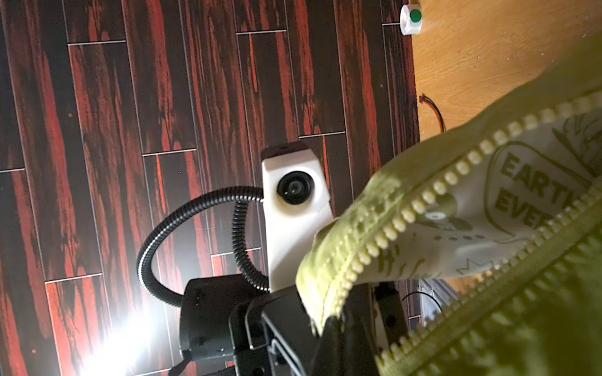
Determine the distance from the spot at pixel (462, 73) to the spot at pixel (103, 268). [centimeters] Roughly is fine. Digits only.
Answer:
82
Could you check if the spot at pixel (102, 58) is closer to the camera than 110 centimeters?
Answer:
yep
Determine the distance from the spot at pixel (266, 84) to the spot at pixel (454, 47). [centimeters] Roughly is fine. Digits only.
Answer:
41
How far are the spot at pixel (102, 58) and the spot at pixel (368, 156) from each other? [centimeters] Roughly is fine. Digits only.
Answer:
61
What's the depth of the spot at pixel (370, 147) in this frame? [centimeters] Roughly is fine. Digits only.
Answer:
75
